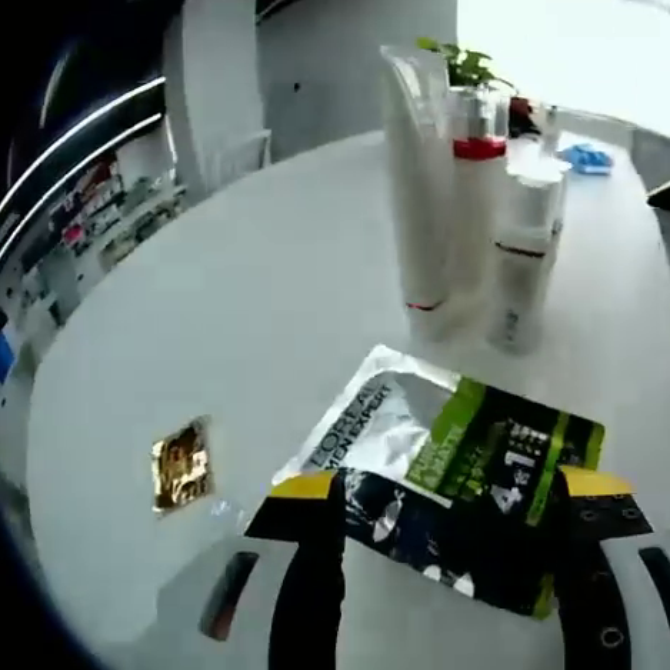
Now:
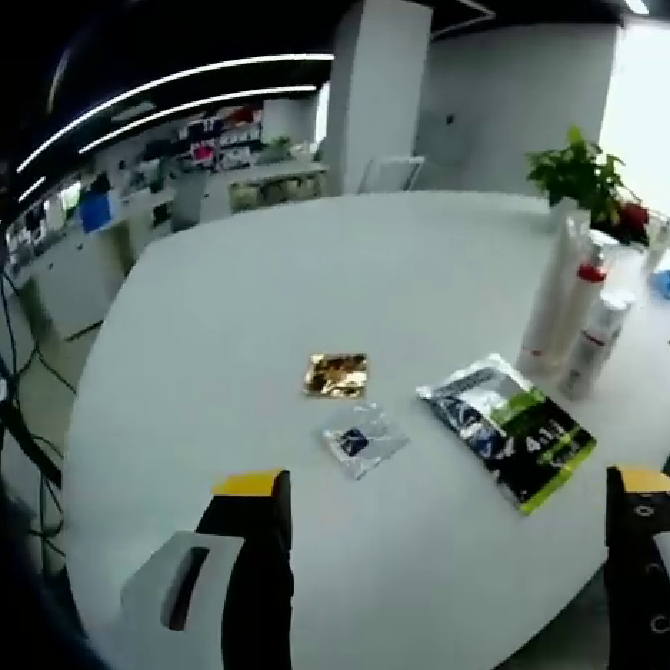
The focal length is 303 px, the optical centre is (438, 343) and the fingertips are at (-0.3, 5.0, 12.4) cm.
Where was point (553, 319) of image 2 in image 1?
[434, 239]
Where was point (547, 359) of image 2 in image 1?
[453, 304]
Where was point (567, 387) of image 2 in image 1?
[505, 339]
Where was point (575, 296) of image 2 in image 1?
[461, 192]
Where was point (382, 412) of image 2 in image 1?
[239, 510]
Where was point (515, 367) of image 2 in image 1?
[415, 354]
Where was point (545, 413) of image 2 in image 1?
[496, 418]
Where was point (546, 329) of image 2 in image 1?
[430, 261]
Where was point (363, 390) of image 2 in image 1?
[209, 480]
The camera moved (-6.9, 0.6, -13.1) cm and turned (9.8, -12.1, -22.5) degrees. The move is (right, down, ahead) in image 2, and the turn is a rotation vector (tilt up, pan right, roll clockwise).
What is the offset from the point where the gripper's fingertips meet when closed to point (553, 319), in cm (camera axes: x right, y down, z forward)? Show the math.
In image 1: (434, 239)
Lens distortion: too large to triangulate
Estimated depth ~ 29.5 cm
Right of the camera ~ 11.8 cm
Down from the camera ~ -2.5 cm
From the fingertips = (right, down, depth) - fingertips = (11.8, -2.5, 29.5) - (-0.3, 5.0, 12.4) = (12.1, -7.5, 17.1) cm
Would closing now pinch that exact spot? no
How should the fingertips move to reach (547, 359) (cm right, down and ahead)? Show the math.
In image 1: (453, 304)
Lens distortion: too large to triangulate
Estimated depth ~ 32.8 cm
Right of the camera ~ 12.4 cm
Down from the camera ~ 1.8 cm
From the fingertips = (right, down, depth) - fingertips = (12.4, 1.8, 32.8) - (-0.3, 5.0, 12.4) = (12.7, -3.2, 20.4) cm
Would closing now pinch that exact spot? no
